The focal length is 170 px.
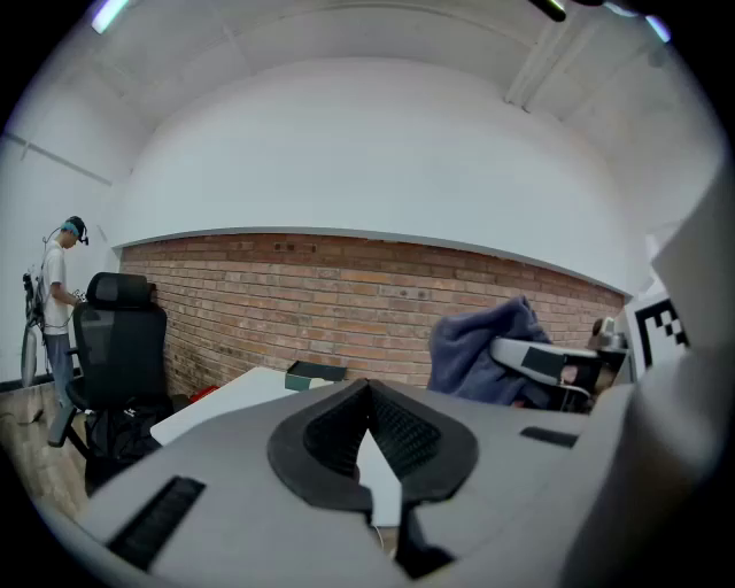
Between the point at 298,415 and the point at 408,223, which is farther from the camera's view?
the point at 408,223

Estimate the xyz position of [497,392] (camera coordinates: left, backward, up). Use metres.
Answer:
(-0.127, -0.133, -0.096)

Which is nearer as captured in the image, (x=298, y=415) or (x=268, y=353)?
(x=298, y=415)

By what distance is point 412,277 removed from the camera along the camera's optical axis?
802mm

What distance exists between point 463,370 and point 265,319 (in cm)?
89.1

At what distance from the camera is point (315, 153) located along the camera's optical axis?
2.230 ft

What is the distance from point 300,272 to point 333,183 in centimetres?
44.2

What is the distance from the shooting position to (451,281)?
800 mm

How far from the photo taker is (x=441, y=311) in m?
0.80

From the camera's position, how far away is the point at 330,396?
8.2 cm

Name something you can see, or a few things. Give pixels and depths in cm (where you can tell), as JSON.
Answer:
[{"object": "cloth", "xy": [482, 346], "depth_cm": 15.9}, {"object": "person", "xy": [55, 301]}]

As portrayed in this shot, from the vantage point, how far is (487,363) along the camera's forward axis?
152 millimetres

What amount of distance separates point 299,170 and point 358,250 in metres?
0.48

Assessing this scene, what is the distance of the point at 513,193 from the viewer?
0.66 meters

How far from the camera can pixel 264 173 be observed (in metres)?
0.68

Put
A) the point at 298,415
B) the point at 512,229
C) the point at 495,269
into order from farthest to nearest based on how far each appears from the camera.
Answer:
1. the point at 495,269
2. the point at 512,229
3. the point at 298,415

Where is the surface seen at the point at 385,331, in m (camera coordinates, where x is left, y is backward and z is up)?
(-0.080, -0.793, -0.174)

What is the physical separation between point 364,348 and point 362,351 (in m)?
0.02
